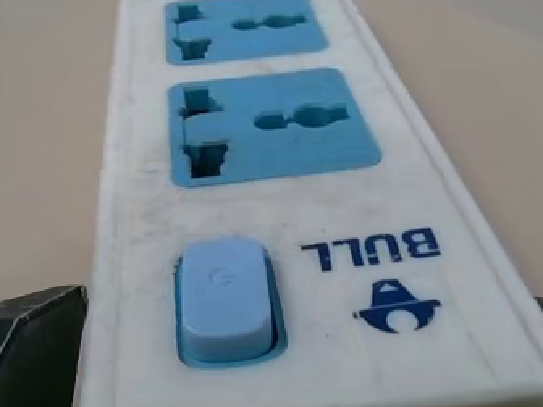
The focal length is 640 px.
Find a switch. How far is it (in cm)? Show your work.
Pixel: (225, 307)
Opposite edges: (178, 302), (270, 298)
Size in the image = √((270 - 178)² + (302 - 298)²) = 92 px
Physical size ≈ 1.1 cm
Distance from the camera = focal length · physical size / size in the image = 640 · 1.1 / 92 = 7.7 cm
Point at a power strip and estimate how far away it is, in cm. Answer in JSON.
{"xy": [322, 352], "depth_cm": 7.3}
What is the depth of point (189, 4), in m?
0.141
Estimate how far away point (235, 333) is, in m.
0.071
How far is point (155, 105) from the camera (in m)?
0.112
